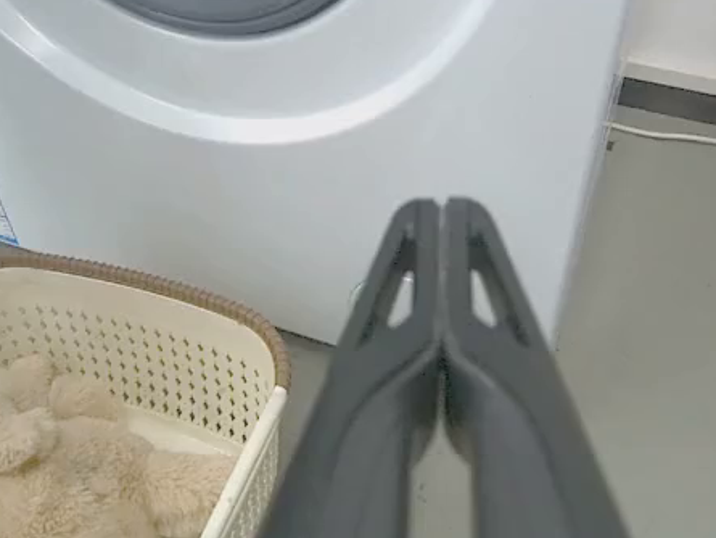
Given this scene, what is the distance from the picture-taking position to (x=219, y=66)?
570mm

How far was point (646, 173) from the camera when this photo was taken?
943 millimetres

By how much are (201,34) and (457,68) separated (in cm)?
20.2

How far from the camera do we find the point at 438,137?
0.513 metres

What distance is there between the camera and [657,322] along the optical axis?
779 millimetres

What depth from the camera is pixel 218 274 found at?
71.3 centimetres

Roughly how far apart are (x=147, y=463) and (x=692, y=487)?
0.430m

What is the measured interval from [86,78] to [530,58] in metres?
0.358

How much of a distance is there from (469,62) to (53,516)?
385 millimetres

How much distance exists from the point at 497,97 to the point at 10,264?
39.8cm

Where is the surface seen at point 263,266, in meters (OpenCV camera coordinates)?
(-0.079, -0.004, 0.679)

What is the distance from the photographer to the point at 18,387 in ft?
1.998

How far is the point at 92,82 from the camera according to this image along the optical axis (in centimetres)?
62.0

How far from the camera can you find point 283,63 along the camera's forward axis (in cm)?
54.4

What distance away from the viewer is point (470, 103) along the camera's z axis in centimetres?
48.4

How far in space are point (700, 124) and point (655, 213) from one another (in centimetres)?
20.1

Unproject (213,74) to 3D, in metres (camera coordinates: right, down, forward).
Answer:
(-0.106, -0.143, 0.576)

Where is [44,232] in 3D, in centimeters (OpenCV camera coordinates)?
(-29.6, -3.7, 77.3)
